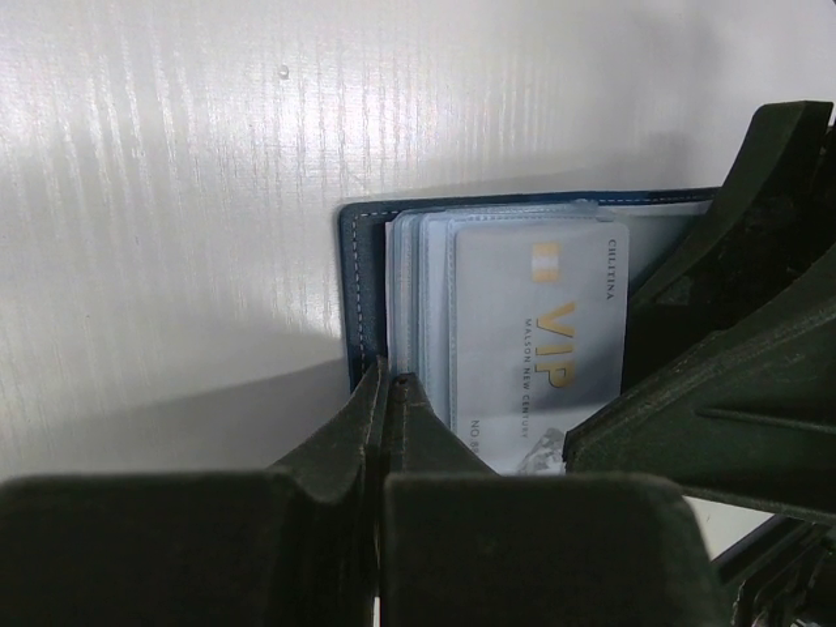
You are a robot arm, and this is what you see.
### I need the distance between the fingertips and the card @ 536,340.
~4.1 centimeters.

